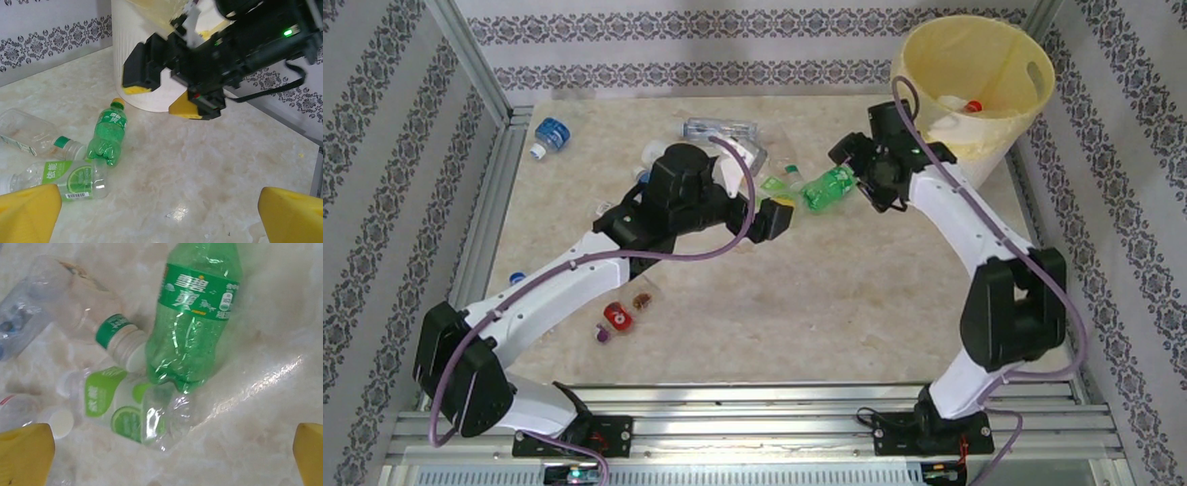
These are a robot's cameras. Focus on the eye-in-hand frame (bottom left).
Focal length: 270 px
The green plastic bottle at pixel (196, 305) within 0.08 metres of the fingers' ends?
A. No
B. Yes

A

